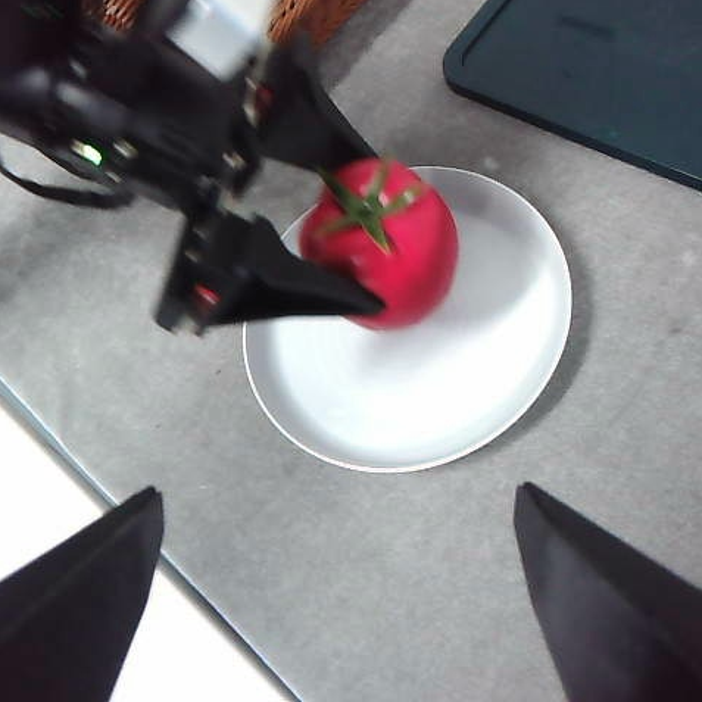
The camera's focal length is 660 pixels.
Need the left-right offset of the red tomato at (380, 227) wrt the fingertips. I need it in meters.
Right by 0.018 meters

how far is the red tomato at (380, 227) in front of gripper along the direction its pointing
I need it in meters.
Approximately 0.190 meters

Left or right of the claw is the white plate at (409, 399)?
Right

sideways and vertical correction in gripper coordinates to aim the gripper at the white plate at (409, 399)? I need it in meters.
Right by 0.038 meters / down by 0.085 meters

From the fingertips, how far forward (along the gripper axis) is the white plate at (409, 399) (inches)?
Approximately 8.7 inches

